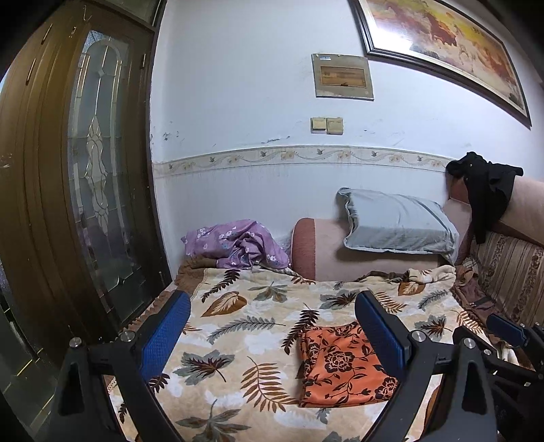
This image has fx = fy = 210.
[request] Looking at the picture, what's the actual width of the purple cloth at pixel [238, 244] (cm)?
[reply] around 20.9 cm
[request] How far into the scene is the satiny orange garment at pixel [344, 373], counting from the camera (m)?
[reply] around 0.378 m
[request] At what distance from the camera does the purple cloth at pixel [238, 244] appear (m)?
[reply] around 0.920 m
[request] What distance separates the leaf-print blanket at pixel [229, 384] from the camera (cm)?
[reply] around 40.3 cm
